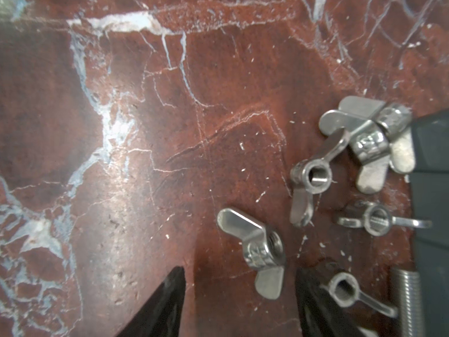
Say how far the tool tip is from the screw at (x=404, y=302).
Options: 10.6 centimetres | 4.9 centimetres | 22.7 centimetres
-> 10.6 centimetres
